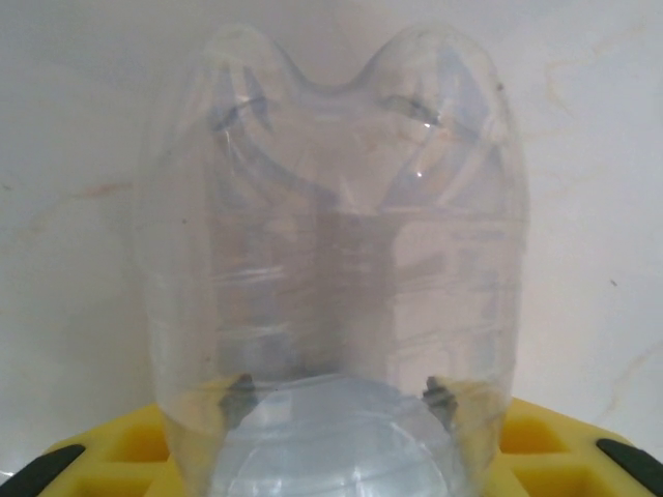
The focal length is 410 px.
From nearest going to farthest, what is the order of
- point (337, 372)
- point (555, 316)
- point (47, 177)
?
1. point (47, 177)
2. point (337, 372)
3. point (555, 316)

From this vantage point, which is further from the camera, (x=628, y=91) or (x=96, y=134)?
(x=628, y=91)

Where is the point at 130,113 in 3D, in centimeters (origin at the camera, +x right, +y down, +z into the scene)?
(-4.4, -2.9, 8.8)

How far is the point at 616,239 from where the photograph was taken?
14.4 centimetres

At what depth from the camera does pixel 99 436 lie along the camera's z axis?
6.6 cm

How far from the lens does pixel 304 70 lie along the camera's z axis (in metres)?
0.100

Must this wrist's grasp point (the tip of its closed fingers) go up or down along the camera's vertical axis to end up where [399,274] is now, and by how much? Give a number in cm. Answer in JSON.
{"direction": "up", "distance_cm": 2.7}

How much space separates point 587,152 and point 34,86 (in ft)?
0.510

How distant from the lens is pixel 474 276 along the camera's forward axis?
0.403 ft

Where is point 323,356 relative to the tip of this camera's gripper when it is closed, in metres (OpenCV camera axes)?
(-0.004, -0.006, 0.013)

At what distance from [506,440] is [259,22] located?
0.103 metres

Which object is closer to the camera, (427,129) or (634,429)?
(427,129)

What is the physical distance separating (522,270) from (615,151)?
5.6 cm

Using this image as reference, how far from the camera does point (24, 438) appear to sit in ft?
0.287

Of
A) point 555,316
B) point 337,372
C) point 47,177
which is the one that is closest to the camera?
point 47,177

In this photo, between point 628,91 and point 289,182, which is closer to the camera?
point 289,182

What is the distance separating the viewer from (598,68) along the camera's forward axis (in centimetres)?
13.3

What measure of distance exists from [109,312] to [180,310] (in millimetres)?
15

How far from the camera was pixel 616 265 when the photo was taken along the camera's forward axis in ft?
0.475

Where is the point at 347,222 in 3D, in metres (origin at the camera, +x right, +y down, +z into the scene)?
(0.004, -0.007, 0.105)

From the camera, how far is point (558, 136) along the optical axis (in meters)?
0.130

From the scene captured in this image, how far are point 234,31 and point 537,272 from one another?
0.373ft

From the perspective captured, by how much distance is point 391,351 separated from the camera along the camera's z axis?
0.116 m

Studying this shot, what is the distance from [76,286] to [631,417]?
0.193 metres

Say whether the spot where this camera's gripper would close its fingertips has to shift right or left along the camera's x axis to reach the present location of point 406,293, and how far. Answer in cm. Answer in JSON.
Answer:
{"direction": "right", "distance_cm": 1.9}

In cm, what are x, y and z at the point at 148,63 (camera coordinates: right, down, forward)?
(-4.0, -4.1, 8.9)

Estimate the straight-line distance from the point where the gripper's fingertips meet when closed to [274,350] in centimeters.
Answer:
2.0
